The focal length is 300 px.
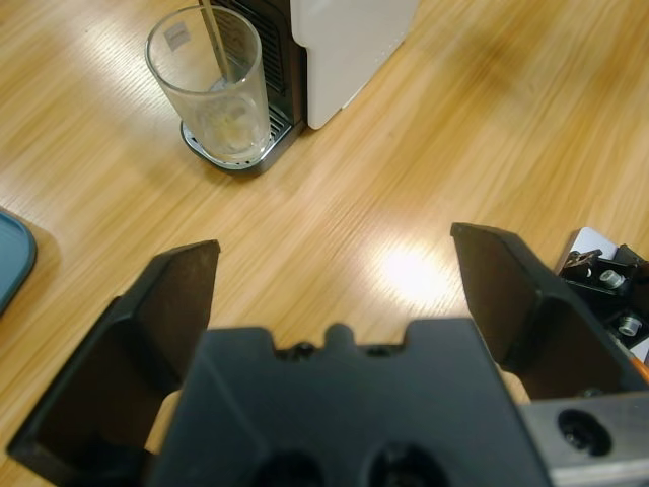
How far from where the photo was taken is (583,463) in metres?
0.042

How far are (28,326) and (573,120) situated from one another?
0.582 metres

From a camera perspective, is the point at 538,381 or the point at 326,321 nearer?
the point at 538,381

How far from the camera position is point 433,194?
30.5 centimetres

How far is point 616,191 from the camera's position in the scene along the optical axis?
325mm

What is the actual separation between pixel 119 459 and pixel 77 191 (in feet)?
1.004

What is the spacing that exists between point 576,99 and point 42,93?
58.5 centimetres

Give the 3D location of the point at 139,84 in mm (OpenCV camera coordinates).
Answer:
(-195, -181, 303)

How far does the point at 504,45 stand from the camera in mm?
360

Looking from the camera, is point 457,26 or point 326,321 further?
point 457,26

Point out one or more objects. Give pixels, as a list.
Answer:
- glass (214,91)

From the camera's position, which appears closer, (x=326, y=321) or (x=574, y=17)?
(x=326, y=321)

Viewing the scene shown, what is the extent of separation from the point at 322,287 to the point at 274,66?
0.181 metres

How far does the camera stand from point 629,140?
34.4cm

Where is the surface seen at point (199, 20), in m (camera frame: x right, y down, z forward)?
(-0.091, -0.167, 0.205)

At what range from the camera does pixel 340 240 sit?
11.24 inches

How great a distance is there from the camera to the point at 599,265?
0.266 metres

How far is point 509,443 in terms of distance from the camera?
4.1cm
